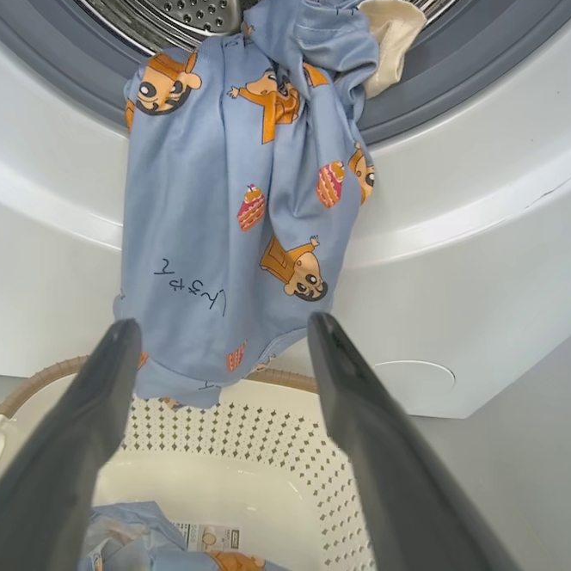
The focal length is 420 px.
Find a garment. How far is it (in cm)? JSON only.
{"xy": [229, 211], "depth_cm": 21.5}
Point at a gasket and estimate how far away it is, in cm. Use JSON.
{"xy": [487, 39], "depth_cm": 18.9}
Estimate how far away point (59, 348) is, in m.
0.368
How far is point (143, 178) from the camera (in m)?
0.216
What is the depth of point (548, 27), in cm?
18.4
